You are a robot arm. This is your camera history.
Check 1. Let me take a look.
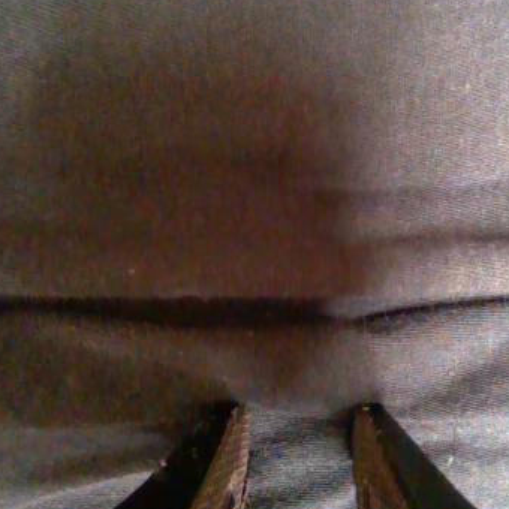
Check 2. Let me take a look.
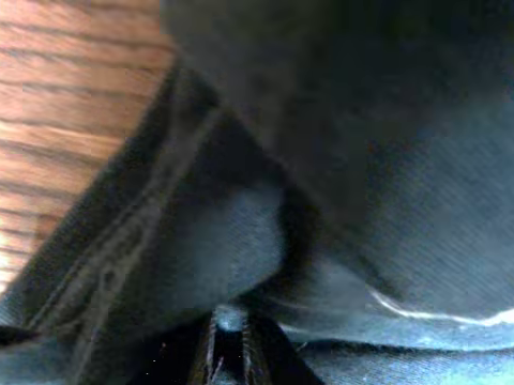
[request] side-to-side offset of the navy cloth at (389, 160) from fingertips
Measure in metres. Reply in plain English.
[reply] Best guess: 0.032 m right.
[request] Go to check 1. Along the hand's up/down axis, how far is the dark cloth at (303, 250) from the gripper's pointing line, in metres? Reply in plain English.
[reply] That's 0.035 m up, gripper frame.
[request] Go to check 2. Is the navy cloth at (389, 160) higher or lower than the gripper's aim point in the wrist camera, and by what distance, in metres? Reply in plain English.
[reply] A correction of 0.048 m up.
